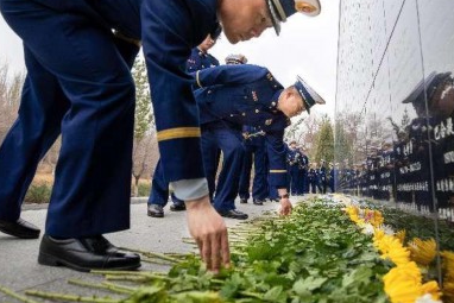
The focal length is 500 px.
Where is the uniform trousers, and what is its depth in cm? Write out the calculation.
Pixel: (73, 112)
Opposite edges: (63, 12), (68, 235)
Size in the image = sqrt((68 - 63)^2 + (235 - 12)^2) = 223 px
Physical size ≈ 73.7 cm
Distance from the camera = focal length * physical size / size in the image = 500 * 73.7 / 223 = 165.2 cm
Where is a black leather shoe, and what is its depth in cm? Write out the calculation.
Pixel: (84, 254)
Opposite edges: (39, 250), (139, 260)
Size in the image = sqrt((139 - 39)^2 + (260 - 250)^2) = 100 px
Physical size ≈ 31.1 cm
Distance from the camera = focal length * physical size / size in the image = 500 * 31.1 / 100 = 155.5 cm
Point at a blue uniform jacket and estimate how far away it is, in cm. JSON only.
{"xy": [136, 11], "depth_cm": 161.6}
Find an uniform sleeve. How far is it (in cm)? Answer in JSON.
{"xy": [174, 79], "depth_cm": 136.7}
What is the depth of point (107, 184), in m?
1.635
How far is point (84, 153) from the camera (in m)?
1.588
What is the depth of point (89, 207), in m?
1.592
